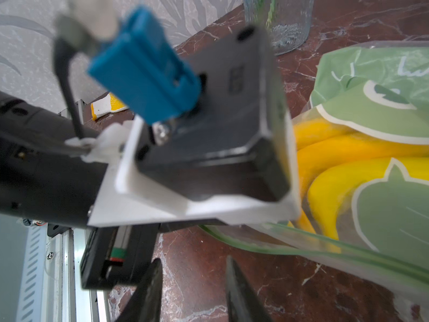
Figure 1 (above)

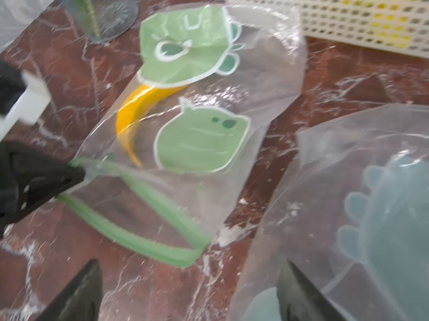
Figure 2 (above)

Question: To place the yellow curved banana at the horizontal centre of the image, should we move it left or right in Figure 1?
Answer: Left

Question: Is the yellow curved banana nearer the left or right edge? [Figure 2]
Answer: Left

